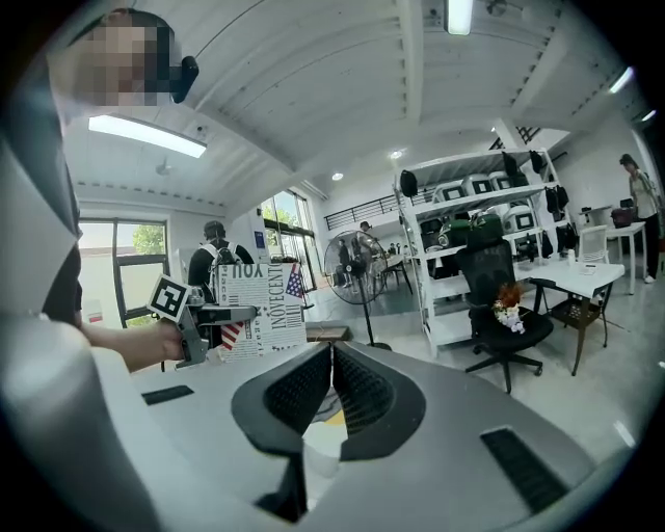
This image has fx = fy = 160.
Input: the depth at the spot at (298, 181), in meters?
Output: 2.466 meters
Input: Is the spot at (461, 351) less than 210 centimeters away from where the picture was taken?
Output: yes
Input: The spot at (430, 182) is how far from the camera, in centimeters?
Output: 160.6 centimeters
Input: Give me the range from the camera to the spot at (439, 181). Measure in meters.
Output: 1.595 meters
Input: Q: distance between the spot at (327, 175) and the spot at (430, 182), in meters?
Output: 6.046 meters
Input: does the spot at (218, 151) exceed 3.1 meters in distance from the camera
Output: no
